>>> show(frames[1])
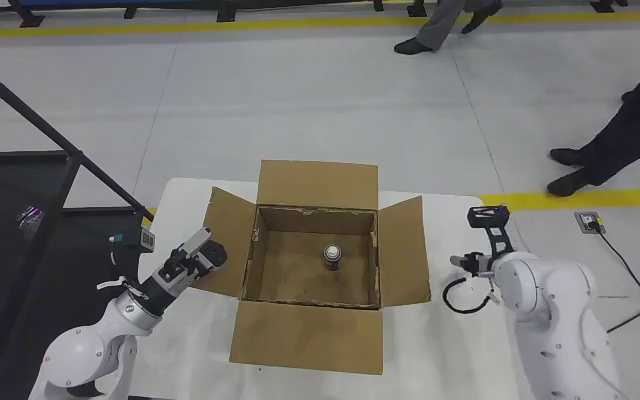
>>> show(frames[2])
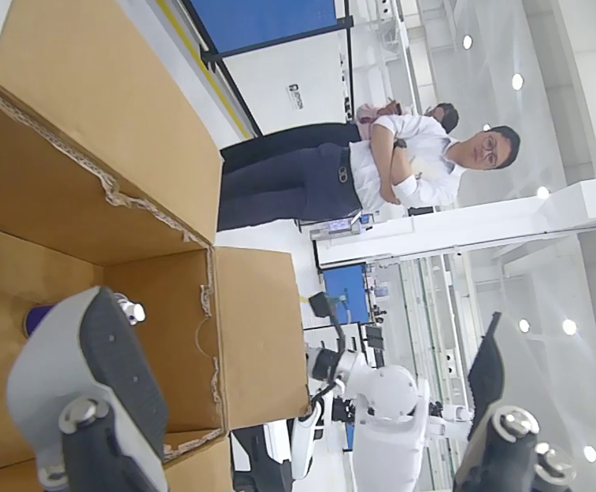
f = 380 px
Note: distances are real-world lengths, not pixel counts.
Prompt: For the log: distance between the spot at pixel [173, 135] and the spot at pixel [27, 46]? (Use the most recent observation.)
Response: That's roughly 16.5 cm.

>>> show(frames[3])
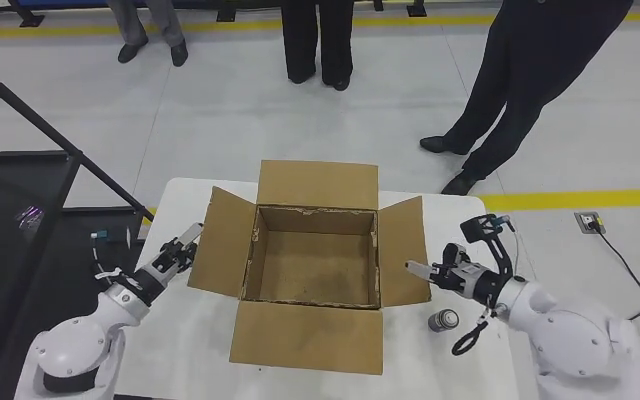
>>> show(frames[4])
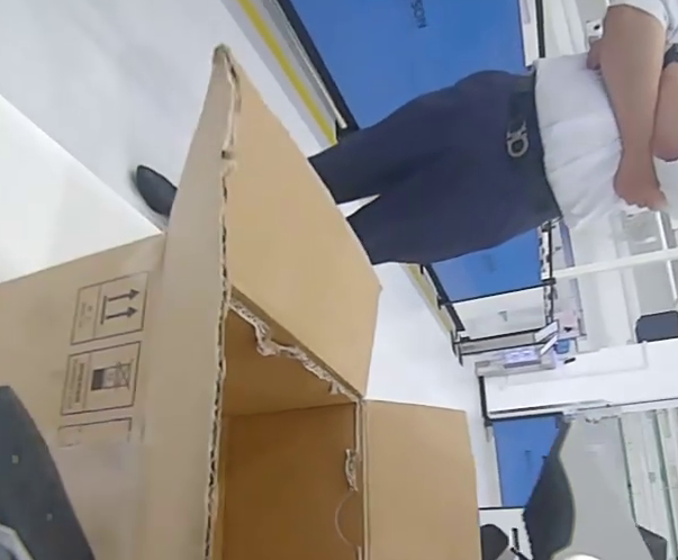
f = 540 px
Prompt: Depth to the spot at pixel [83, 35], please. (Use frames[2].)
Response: I'd estimate 27.1 cm.

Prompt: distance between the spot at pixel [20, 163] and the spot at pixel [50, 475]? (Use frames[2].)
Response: The distance is about 25.7 cm.

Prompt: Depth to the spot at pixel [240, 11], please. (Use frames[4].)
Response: The depth is 246.2 cm.

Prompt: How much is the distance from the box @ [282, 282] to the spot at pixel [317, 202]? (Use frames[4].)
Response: That's roughly 8.0 cm.

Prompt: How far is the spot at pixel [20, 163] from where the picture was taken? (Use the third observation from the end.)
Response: The spot at pixel [20, 163] sits about 26.4 cm away.

